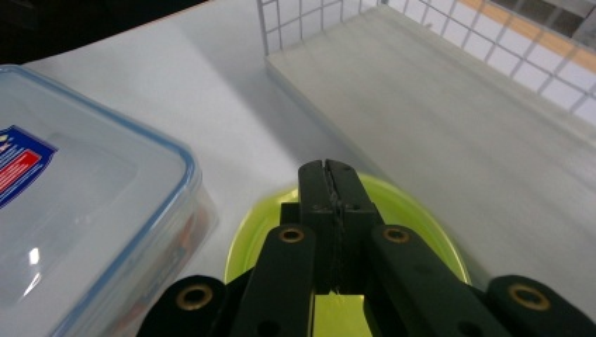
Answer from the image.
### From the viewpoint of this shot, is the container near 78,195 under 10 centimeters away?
no

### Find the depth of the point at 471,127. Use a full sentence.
As far as I can tell, the point at 471,127 is 23.1 centimeters from the camera.

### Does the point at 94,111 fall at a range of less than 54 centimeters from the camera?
yes

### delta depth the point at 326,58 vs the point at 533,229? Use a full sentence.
Depth-wise, the point at 326,58 exceeds the point at 533,229 by 9.7 centimeters.

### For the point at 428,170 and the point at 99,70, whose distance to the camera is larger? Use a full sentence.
Comparing the point at 99,70 and the point at 428,170, the more distant object is the point at 99,70.

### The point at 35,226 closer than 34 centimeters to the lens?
yes

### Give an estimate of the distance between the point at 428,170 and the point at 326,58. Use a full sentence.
As the crow flies, the point at 428,170 to the point at 326,58 is 14.1 centimeters.

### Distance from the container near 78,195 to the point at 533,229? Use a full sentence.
From the point at 533,229 to the container near 78,195 it is 31.7 centimeters.

